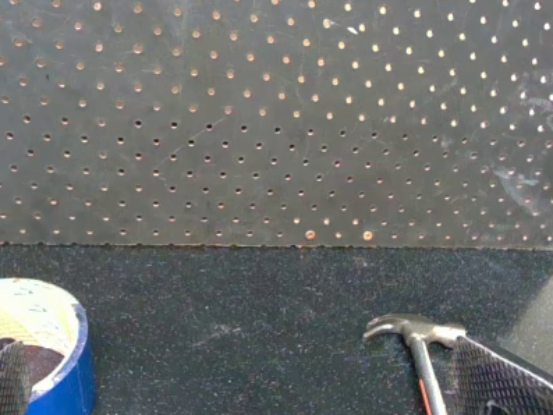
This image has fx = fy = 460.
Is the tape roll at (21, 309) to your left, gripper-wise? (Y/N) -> Y
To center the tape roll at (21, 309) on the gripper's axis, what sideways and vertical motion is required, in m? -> 0.126 m left; 0.100 m down
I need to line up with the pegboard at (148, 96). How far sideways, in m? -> 0.069 m left
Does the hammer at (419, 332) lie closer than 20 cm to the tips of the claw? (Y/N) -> N
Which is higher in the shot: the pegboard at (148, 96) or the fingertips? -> the pegboard at (148, 96)
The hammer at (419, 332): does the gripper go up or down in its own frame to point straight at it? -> down
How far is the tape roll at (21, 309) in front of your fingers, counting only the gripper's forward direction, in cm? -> 12.3 cm
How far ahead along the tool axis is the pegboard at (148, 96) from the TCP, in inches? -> 9.6 in
